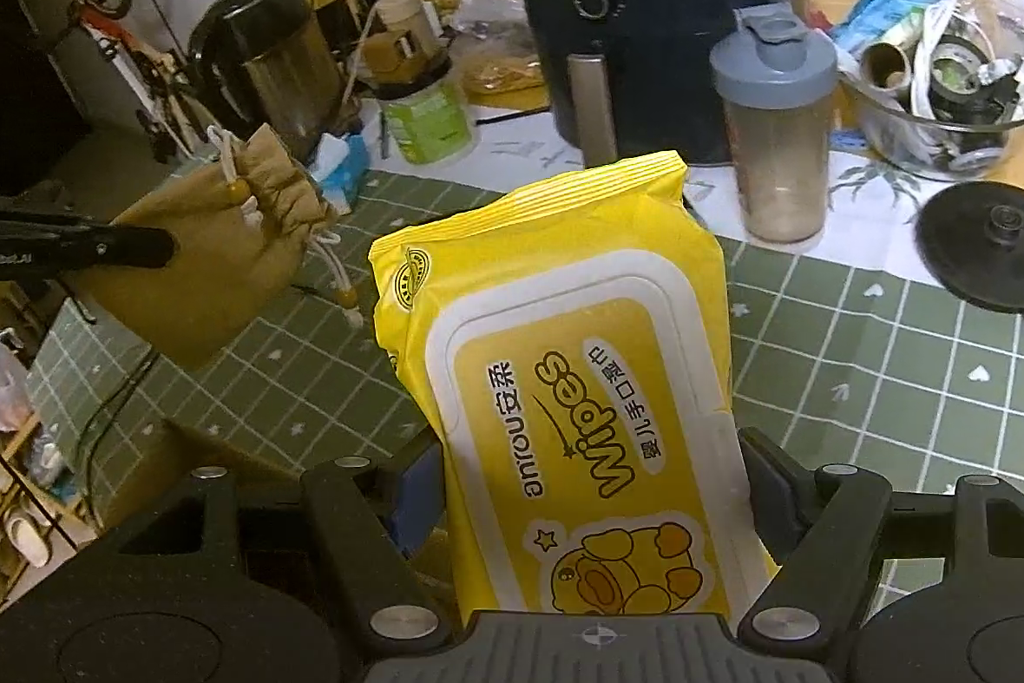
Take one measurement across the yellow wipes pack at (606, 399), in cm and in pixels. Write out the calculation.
Physical span ≈ 6.1 cm
Endpoints: (434, 427), (727, 381)
Span in pixels = √((727 − 434)² + (427 − 381)²) = 297 px
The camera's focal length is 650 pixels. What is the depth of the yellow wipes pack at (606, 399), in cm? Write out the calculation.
Depth = focal length × physical span / span in pixels = 650 × 6.1 / 297 = 13.4 cm
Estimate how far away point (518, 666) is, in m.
0.056
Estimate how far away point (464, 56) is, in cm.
80.7
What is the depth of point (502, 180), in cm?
65.7
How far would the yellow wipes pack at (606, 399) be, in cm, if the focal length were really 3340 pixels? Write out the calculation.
Depth = focal length × physical span / span in pixels = 3340 × 6.1 / 297 = 68.6 cm
